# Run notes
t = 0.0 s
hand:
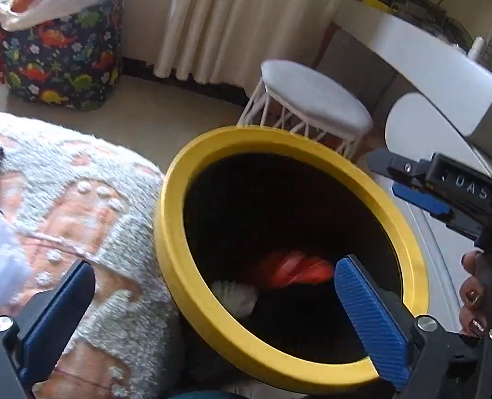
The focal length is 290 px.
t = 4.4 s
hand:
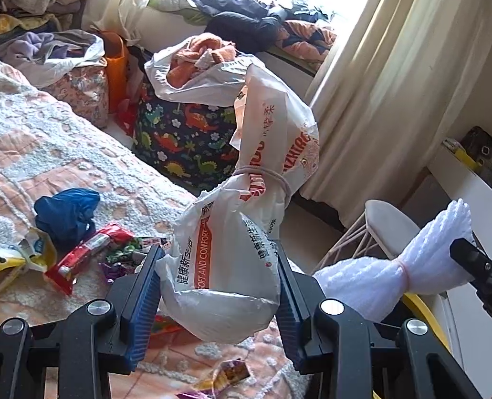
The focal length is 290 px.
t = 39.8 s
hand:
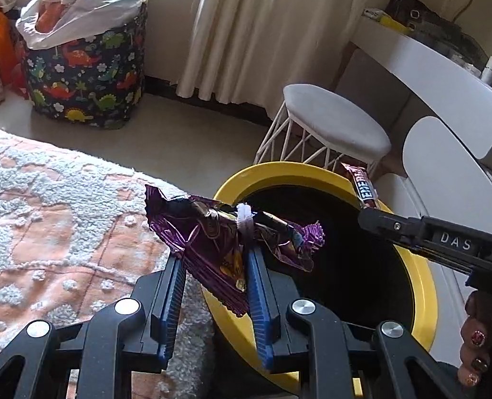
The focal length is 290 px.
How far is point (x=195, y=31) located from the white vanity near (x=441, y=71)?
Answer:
roughly 35.1 inches
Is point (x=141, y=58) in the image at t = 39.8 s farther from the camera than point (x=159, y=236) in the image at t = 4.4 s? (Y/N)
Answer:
Y
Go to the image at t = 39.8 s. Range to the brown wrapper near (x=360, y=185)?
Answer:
roughly 9.8 inches
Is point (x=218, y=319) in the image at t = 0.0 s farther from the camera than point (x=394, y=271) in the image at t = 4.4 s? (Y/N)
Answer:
N
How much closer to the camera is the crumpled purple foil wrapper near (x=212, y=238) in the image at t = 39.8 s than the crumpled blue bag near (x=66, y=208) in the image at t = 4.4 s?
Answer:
4.6 inches
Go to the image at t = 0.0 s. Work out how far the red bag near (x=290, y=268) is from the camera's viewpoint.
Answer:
roughly 12.4 inches
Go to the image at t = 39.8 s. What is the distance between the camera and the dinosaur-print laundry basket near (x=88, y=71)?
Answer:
roughly 33.3 inches
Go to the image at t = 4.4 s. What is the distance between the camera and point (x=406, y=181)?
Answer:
roughly 51.5 inches
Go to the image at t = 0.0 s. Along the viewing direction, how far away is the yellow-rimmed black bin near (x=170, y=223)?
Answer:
roughly 7.5 inches
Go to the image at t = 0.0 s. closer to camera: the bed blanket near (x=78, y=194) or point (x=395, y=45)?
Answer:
the bed blanket near (x=78, y=194)
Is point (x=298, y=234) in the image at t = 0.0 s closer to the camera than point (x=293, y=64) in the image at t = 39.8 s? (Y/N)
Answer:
Y
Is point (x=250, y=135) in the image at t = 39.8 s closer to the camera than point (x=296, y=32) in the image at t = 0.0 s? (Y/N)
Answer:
N
